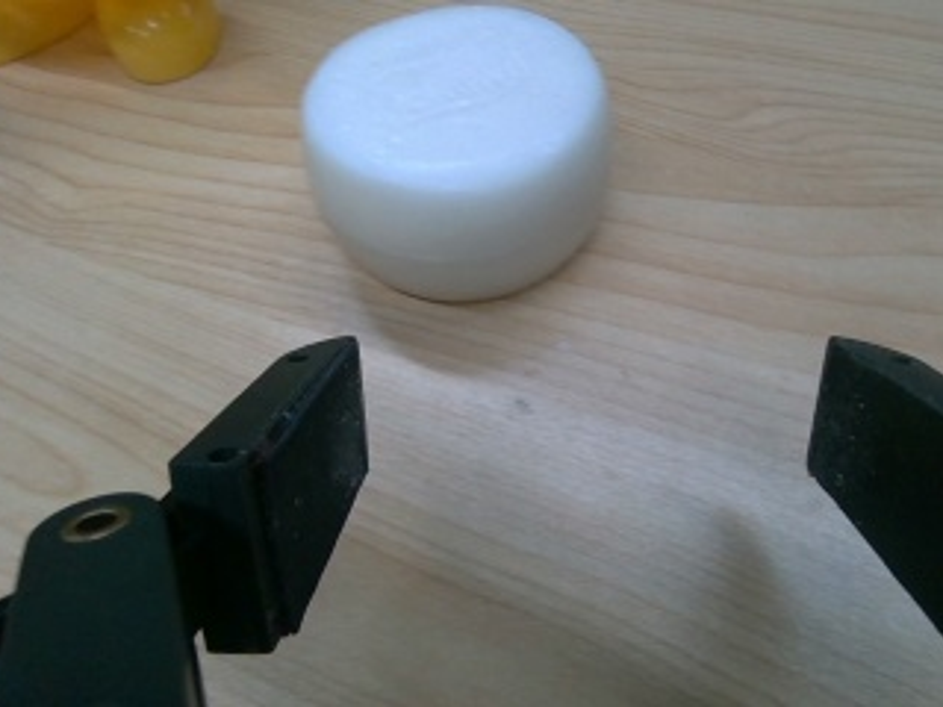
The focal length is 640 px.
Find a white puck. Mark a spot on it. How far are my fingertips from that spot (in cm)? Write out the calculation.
Where the fingertips would meet: at (586, 390), depth: about 11.2 cm
White puck: at (458, 142), depth: about 12.1 cm
Ahead = object depth - fingertip depth = 12.1 - 11.2 = 0.9 cm
Right of the fingertips: about -2.3 cm
Down from the fingertips: about -4.6 cm
Distance = sqrt(ahead^2 + right^2 + down^2) = sqrt(0.9^2 + (-2.3)^2 + (-4.6)^2) = 5.2 cm
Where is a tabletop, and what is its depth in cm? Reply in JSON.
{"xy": [797, 222], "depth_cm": 15.6}
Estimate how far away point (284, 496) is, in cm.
6.8
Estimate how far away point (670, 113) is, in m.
0.179
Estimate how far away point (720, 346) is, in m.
0.138
